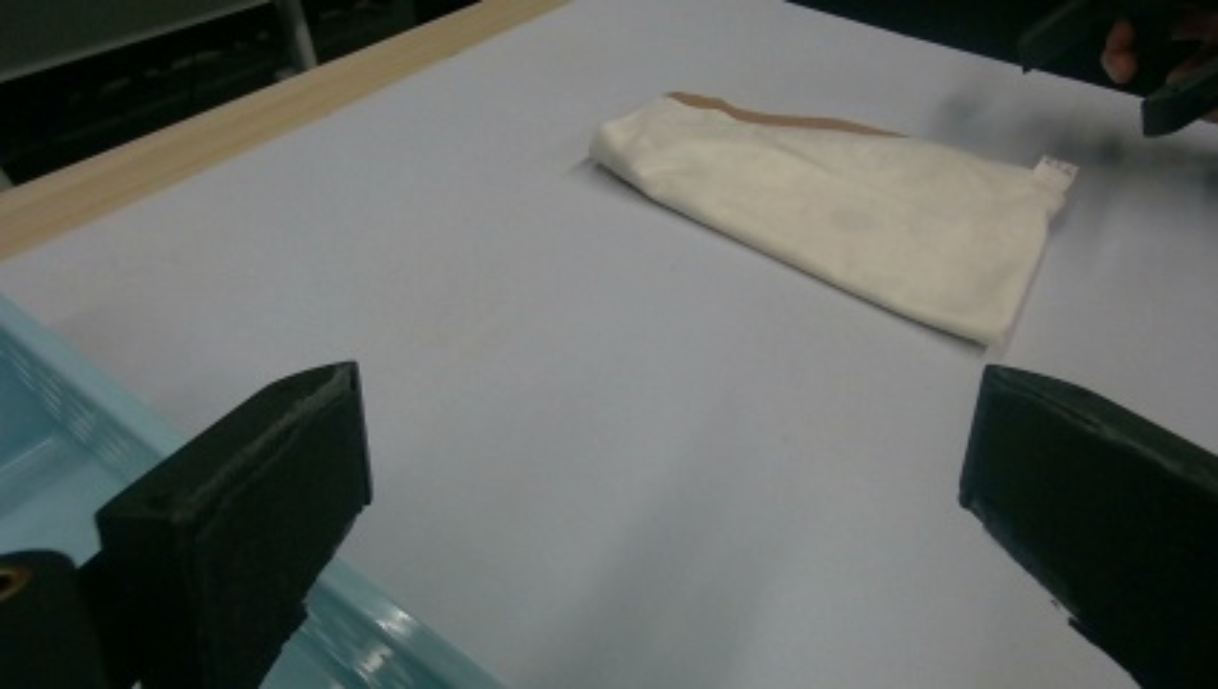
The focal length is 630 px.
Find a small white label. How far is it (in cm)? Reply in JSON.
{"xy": [1055, 173], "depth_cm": 34.3}
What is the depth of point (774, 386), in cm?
26.3
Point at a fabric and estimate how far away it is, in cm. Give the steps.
Position in the image: (912, 222)
Opposite edges: (621, 176), (1039, 256)
Apparent size = √((1039 - 621)² + (256 - 176)²) = 426 px
Actual size ≈ 21.8 cm
Depth = focal length · actual size / apparent size = 630 · 21.8 / 426 = 32.2 cm
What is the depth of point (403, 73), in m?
0.474
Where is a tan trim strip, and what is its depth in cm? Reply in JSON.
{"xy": [70, 196], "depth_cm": 35.0}
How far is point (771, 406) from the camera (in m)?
0.255
